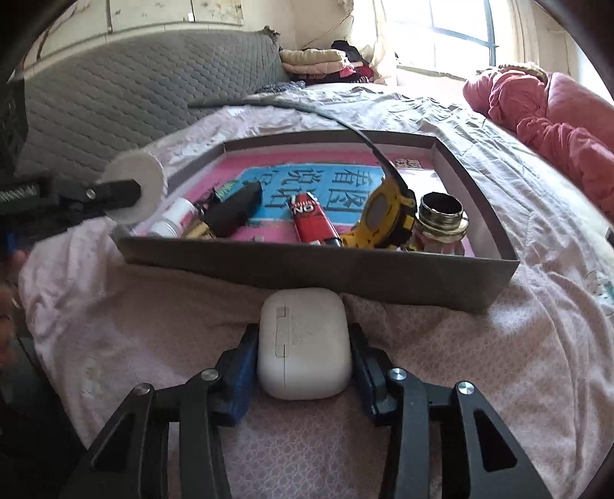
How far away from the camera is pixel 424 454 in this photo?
0.041 m

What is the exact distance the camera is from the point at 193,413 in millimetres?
56

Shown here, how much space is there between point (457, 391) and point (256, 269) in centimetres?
11.3

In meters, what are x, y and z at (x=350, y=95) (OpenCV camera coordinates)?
(0.158, -0.598, 0.640)

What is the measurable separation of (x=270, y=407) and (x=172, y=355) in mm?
66

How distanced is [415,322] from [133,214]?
0.181m

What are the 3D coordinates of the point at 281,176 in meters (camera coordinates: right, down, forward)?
(-0.024, -0.098, 0.236)

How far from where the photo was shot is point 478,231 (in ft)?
0.421

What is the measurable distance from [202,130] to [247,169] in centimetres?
38.0

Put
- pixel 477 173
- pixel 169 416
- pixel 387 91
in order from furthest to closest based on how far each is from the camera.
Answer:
pixel 387 91 > pixel 477 173 > pixel 169 416

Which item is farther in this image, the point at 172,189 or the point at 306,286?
the point at 172,189

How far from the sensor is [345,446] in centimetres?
7.7

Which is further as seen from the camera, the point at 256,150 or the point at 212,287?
the point at 256,150

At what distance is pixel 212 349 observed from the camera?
0.382 ft

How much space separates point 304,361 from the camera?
0.303 feet

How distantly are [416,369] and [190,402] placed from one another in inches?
3.68

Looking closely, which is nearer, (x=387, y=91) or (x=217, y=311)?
(x=217, y=311)

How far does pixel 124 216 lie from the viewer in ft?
0.389

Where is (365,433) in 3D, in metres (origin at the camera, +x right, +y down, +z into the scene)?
(0.026, 0.070, 0.080)

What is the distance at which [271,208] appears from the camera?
0.192 metres

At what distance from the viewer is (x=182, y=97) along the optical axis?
69.8 cm

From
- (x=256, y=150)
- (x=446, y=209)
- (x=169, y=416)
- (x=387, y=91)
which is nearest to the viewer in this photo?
(x=169, y=416)
